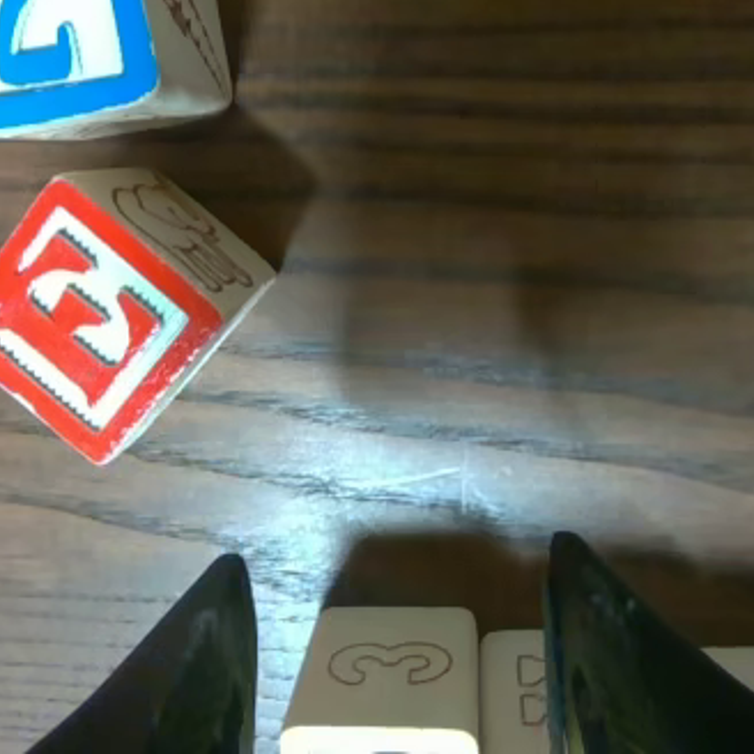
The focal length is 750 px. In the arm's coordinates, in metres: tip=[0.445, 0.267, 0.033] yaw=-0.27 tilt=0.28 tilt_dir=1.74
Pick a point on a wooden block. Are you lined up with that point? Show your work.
Wooden block: at (389, 676)
Spot straight below the gripper: (405, 496)
Offset right in the image ≈ -0.001 m
Offset up in the image ≈ -0.023 m
Image right, in the arm's axes = (cos(yaw), sin(yaw)) = (cos(-0.27), sin(-0.27)) = (0.964, -0.267)
Image up, in the arm's axes = (-sin(yaw), cos(yaw)) = (0.267, 0.964)
Move = offset right × image right + offset up × image up = -0.001 × (0.964, -0.267) + (-0.023) × (0.267, 0.964) = (-0.007, -0.022) m
Target = tip + move = (0.445, 0.267) + (-0.007, -0.022) = (0.438, 0.245) m
Length of the move = √((-0.007)² + (-0.022)²) = 0.023 m
Lined up (within 0.02 m)? 0.023 ≥ 0.02, so no
